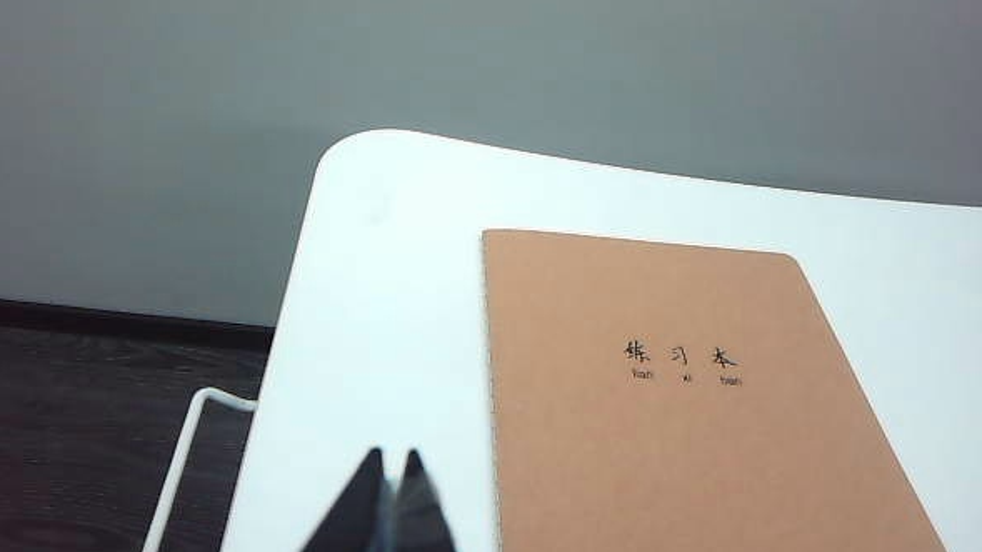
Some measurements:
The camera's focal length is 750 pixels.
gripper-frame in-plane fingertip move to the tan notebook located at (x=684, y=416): right: 10.6 cm, down: 17.9 cm
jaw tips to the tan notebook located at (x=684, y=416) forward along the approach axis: 18.1 cm
